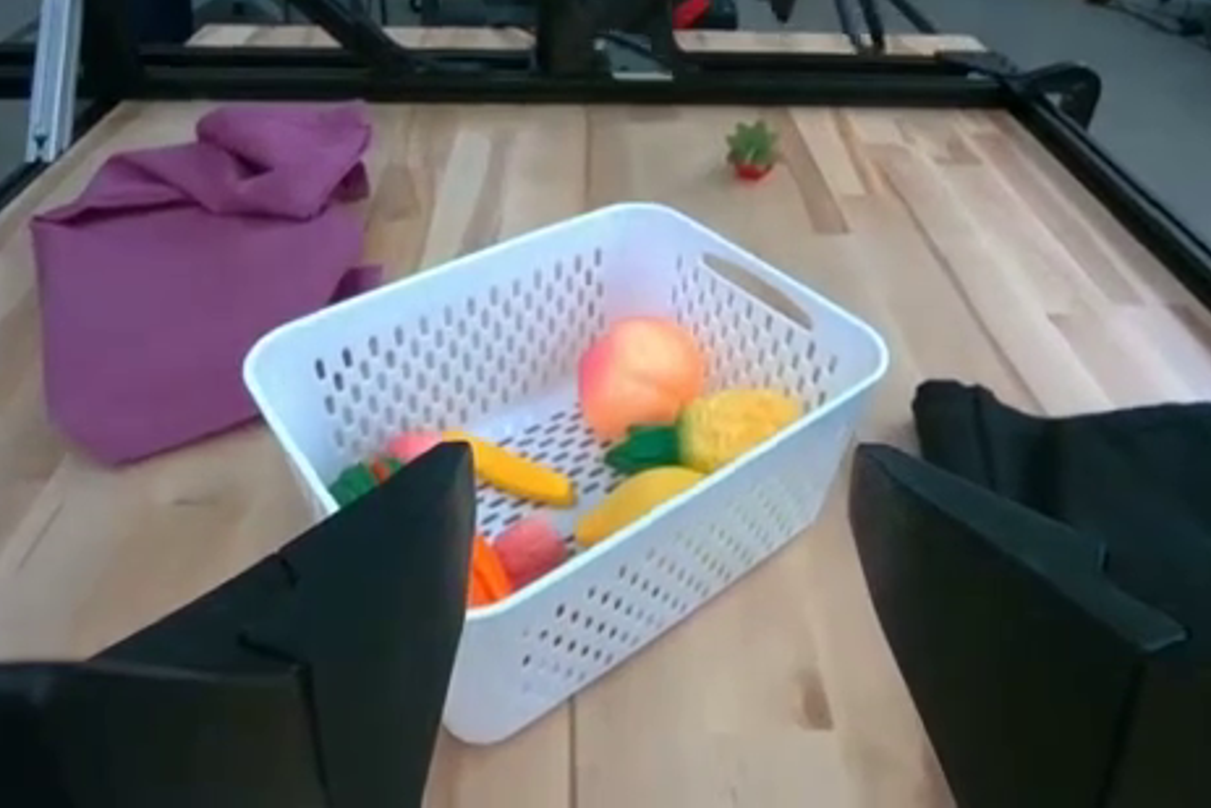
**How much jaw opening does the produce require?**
56 mm

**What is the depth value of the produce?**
355 mm

